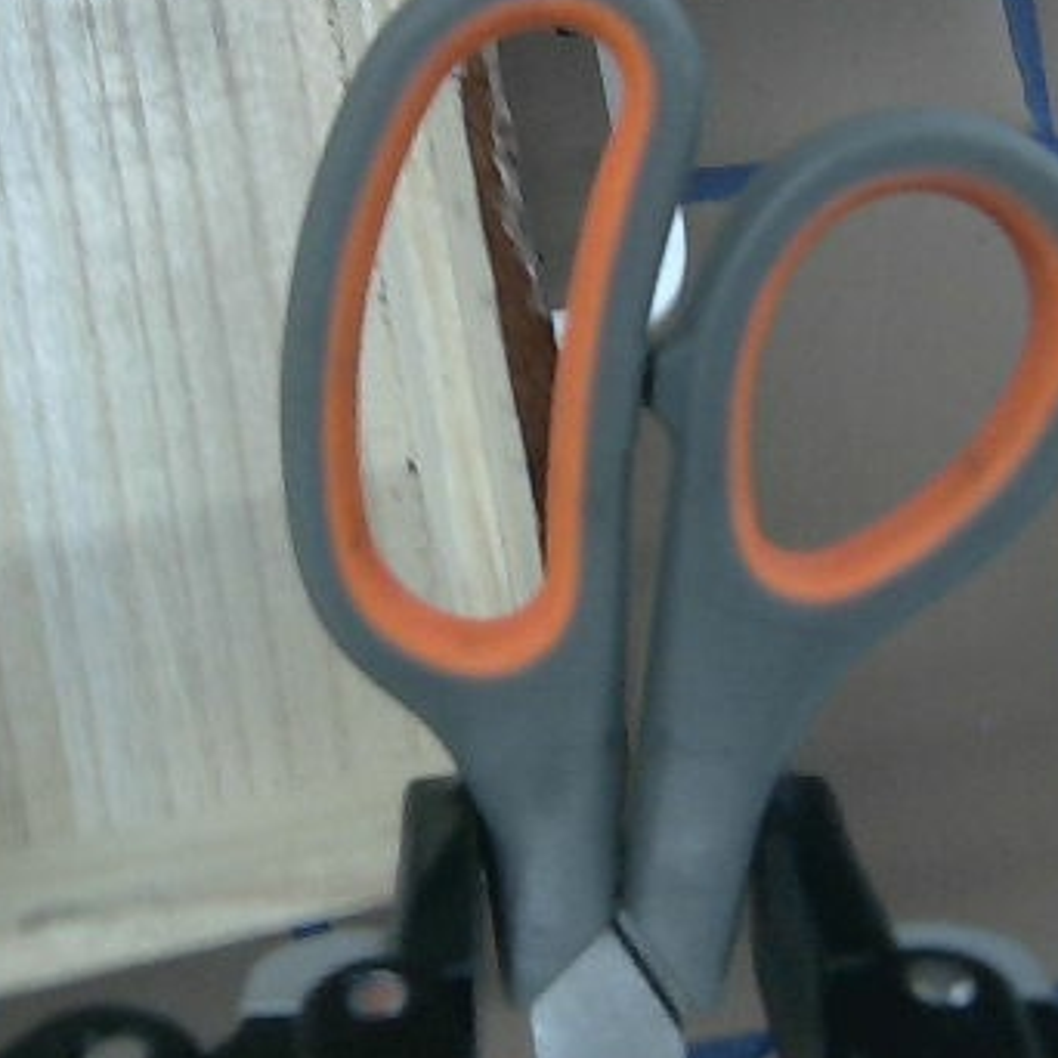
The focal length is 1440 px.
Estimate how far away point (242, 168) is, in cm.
29.1
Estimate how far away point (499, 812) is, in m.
0.14
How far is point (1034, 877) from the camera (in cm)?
41.8
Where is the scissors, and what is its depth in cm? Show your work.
Position in the image: (620, 873)
Endpoints: (287, 299), (858, 658)
Size in the image = √((858 − 287)² + (658 − 299)²) = 674 px
Actual size ≈ 6.7 cm
Depth = focal length × actual size ÷ size in the image = 1440 × 6.7 ÷ 674 = 14.3 cm
